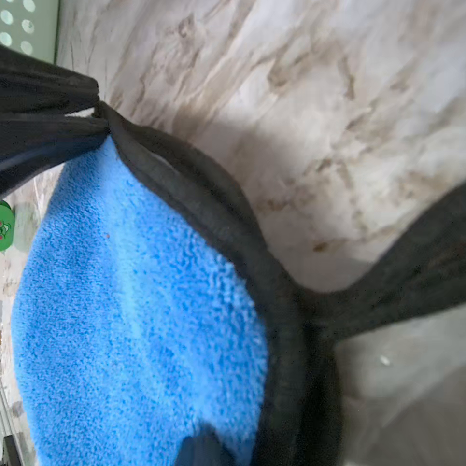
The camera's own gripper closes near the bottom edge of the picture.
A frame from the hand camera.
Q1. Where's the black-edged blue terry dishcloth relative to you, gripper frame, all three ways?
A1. Left: 0.023 m / up: 0.019 m / forward: 0.025 m.

